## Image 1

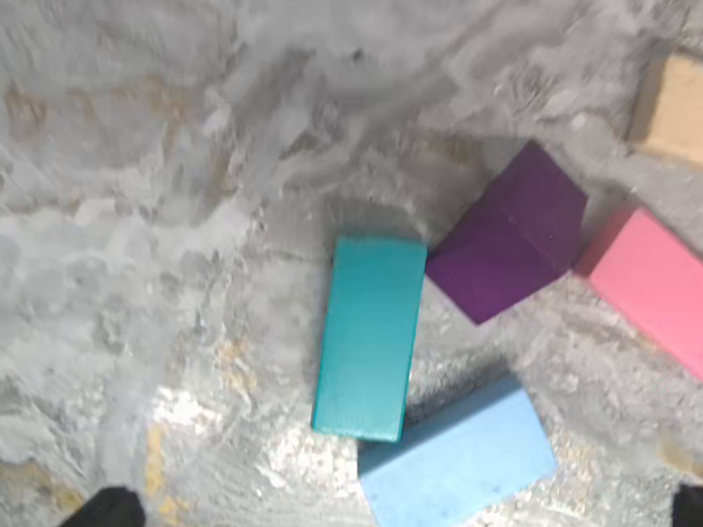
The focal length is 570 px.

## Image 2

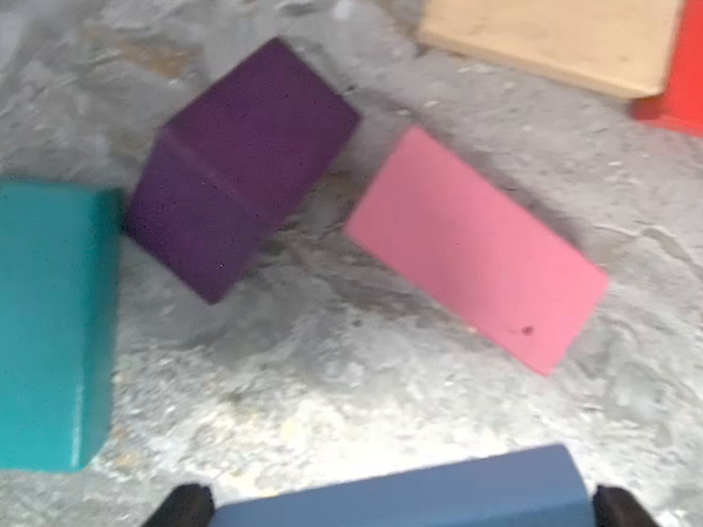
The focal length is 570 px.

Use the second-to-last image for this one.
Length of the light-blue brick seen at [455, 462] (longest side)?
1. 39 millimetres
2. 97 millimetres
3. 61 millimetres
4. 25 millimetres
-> 3. 61 millimetres
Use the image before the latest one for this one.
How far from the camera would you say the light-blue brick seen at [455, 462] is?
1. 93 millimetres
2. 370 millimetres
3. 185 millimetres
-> 3. 185 millimetres
